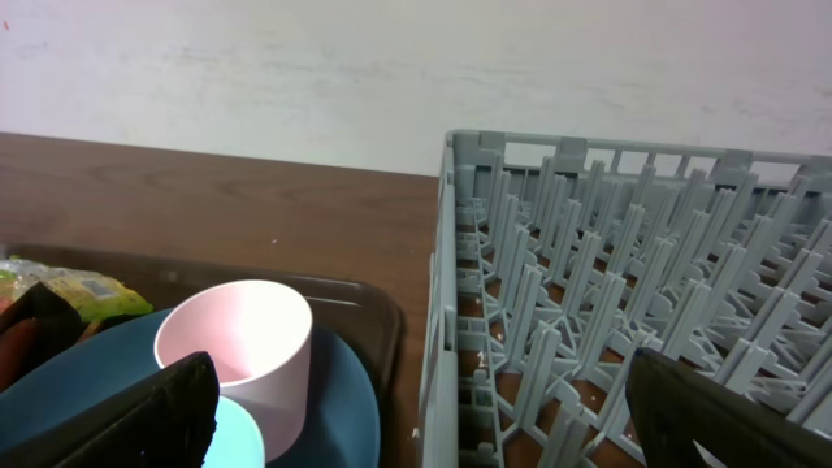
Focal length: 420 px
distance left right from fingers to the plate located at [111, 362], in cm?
left 18.2
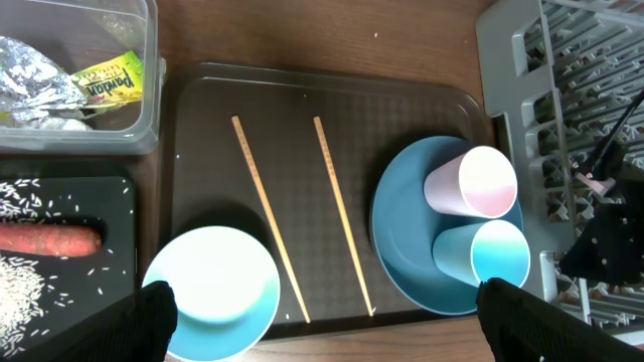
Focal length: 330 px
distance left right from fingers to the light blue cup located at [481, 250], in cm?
right 17.9
